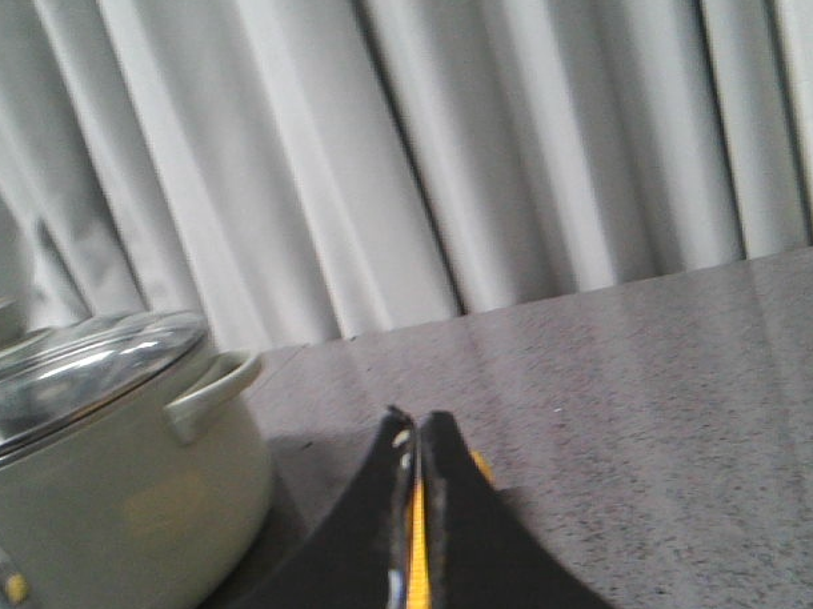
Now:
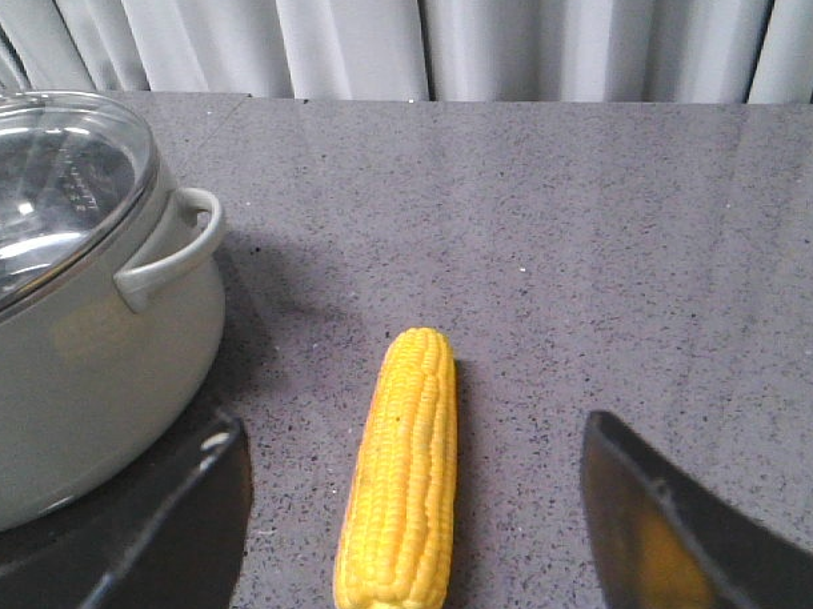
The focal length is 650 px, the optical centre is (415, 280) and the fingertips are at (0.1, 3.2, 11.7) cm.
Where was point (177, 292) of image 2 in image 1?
[221, 435]
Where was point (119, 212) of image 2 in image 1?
[165, 361]
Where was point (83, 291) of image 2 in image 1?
[132, 419]
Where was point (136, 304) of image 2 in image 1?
[182, 433]
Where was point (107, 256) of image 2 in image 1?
[154, 394]
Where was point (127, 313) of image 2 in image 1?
[172, 445]
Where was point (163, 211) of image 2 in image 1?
[207, 369]
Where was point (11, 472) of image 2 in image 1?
[65, 601]
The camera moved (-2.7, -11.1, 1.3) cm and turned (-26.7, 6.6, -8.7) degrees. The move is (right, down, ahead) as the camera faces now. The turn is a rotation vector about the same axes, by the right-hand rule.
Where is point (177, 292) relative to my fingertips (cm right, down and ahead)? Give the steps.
Match in image 1: (221, 435)
Lens distortion: small
With the camera's turn undone = (221, 435) rotated by (26.7, -6.6, 8.7) degrees = (134, 88)
Parallax in y = 88 − 292 = -204 px
Pixels from centre = 88 − 280 = -192 px
Depth = (focal length × move down − pixels from centre × move ahead) ÷ parallax = (650 × (-11.1) − (-192) × 1.3) ÷ (-204) = (-7215 − (-249.6)) ÷ (-204) = -6965.4 ÷ (-204) = 34.1 cm
Right of the camera = (x − centre x) × depth ÷ focal length = (177 − 415) × 34.1 ÷ 650 = -12.5 cm
Down from the camera = (y − centre y) × depth ÷ focal length = (292 − 280) × 34.1 ÷ 650 = 0.6 cm
Offset = (right, down, depth) − fingertips = (-12.5, 0.6, 34.1) − (0.1, 3.2, 11.7) = (-12.6, -2.6, 22.4) cm
Is that point where the fingertips would close? no
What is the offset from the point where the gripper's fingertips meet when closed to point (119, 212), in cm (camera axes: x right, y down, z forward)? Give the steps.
Match in image 1: (165, 361)
Lens distortion: small
With the camera's turn undone = (165, 361) rotated by (26.7, -6.6, 8.7) degrees = (67, -7)
Parallax in y = -7 − 212 = -219 px
Pixels from centre = -7 − 280 = -287 px
Depth = (focal length × move down − pixels from centre × move ahead) ÷ parallax = (650 × (-11.1) − (-287) × 1.3) ÷ (-219) = (-7215 − (-373.1)) ÷ (-219) = -6841.9 ÷ (-219) = 31.2 cm
Right of the camera ≈ -14.1 cm
Down from the camera ≈ -3.2 cm
Offset = (right, down, depth) − fingertips = (-14.1, -3.2, 31.2) − (0.1, 3.2, 11.7) = (-14.2, -6.4, 19.5) cm
Is that point where the fingertips would close? no
